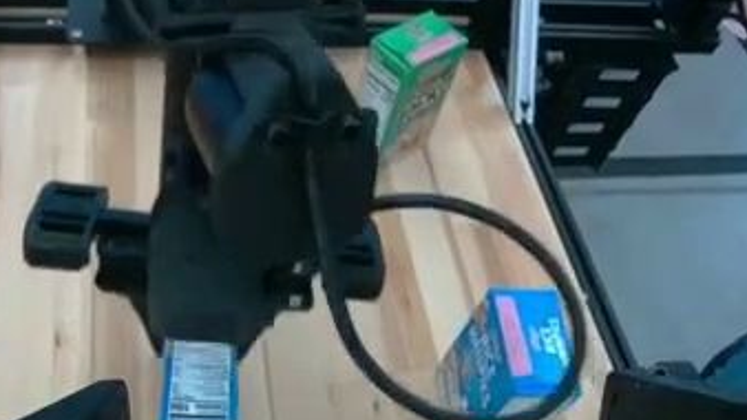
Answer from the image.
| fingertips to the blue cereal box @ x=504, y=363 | 13.2 inches |
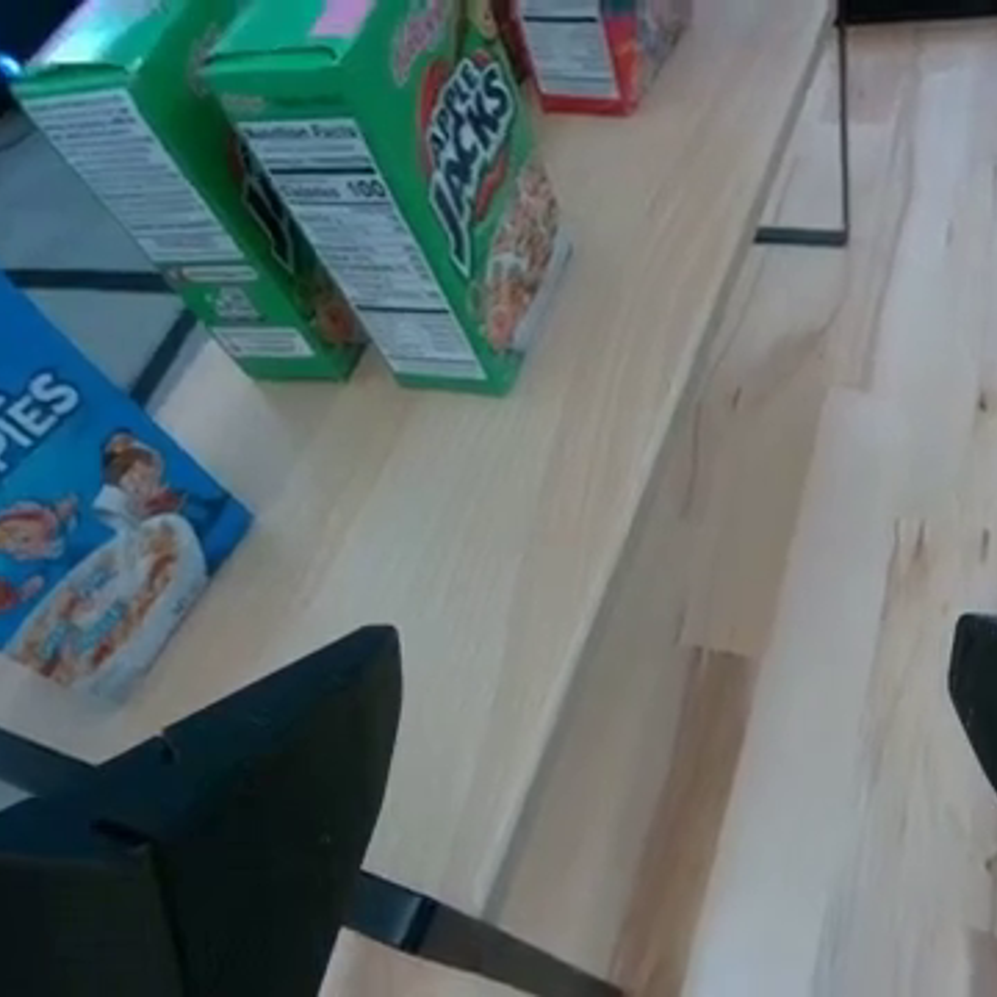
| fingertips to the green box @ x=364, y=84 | 6.7 inches |
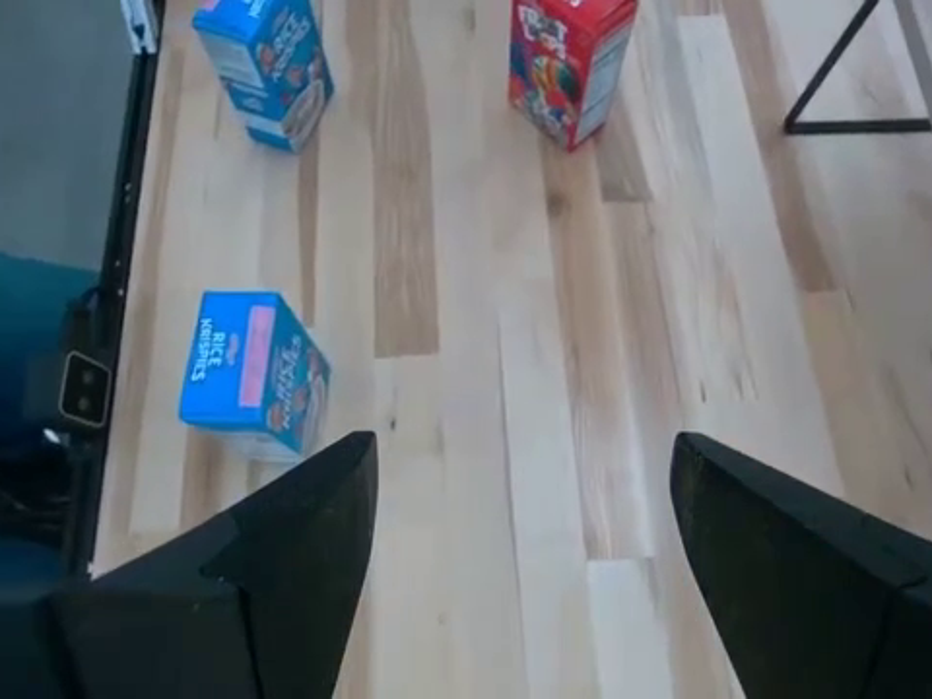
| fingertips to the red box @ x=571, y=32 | 14.9 inches |
